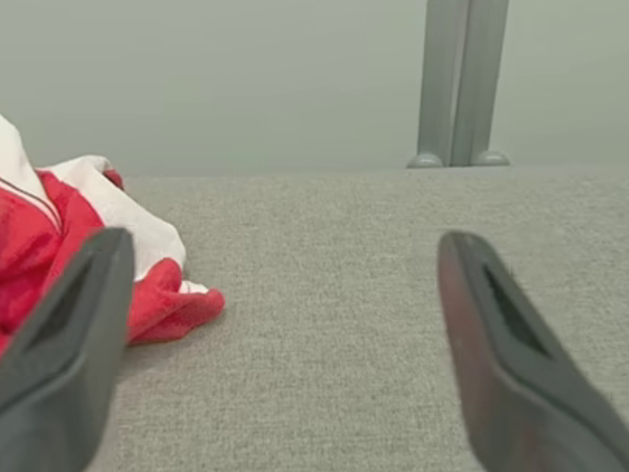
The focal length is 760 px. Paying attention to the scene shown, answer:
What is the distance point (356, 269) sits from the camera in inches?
14.45

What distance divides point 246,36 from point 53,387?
2.212ft

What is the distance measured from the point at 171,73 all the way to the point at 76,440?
682mm

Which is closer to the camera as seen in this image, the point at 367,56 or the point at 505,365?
the point at 505,365

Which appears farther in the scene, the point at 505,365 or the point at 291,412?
the point at 291,412

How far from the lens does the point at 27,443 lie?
2.89 inches

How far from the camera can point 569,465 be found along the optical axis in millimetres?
74

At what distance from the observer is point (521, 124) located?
2.582 ft

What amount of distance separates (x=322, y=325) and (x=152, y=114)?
479 millimetres

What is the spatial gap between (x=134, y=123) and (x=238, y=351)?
0.490 metres

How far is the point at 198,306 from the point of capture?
32.1 cm

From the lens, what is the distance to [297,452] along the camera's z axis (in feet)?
0.884

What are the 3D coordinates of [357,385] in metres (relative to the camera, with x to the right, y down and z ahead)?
(0.017, 0.058, 0.298)

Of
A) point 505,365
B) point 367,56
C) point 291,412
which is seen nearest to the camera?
point 505,365

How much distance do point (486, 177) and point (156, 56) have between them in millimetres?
388

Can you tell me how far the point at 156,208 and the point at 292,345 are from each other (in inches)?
6.01

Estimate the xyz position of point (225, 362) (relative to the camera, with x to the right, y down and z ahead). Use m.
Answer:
(-0.036, 0.051, 0.308)

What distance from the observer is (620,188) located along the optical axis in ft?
1.479

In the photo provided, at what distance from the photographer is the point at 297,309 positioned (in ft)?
1.107

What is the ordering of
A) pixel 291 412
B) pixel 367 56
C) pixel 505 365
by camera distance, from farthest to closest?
pixel 367 56 > pixel 291 412 > pixel 505 365

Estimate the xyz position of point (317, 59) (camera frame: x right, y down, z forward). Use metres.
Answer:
(0.003, -0.172, 0.735)

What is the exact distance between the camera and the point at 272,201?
437 millimetres
